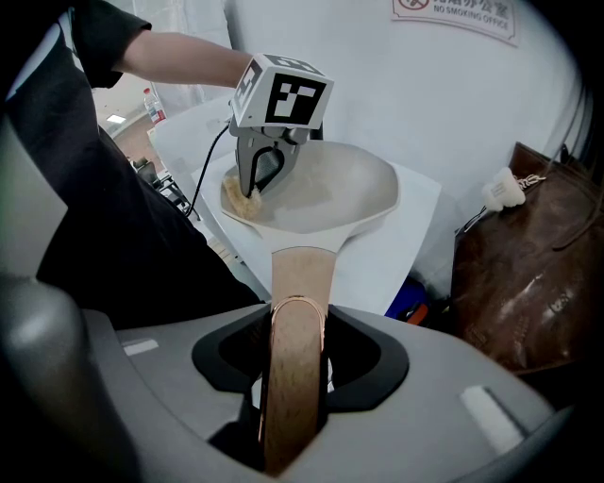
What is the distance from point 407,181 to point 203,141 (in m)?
0.709

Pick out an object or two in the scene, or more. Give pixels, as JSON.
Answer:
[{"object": "wooden handle", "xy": [300, 274]}]

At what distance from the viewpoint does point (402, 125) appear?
0.821 ft

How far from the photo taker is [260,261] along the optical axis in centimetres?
18.4

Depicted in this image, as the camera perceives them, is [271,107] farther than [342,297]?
No

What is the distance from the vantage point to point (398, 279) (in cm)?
14.7

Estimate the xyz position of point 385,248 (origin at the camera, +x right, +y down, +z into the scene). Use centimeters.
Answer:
(11.1, 1.5, 17.6)

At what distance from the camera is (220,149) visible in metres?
0.505

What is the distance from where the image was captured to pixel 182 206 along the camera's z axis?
5.968ft

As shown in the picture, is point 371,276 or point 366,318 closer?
point 366,318

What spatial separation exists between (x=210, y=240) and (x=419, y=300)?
1.775 metres

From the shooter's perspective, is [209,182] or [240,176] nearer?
[240,176]

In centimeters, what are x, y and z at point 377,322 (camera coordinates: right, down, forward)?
(4.2, 4.8, 6.8)

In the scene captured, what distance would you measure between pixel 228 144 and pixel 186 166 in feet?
0.664

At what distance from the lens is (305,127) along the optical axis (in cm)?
13.9

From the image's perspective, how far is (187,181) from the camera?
19.05 inches

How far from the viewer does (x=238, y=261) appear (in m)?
1.200

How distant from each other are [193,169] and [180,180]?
74 millimetres
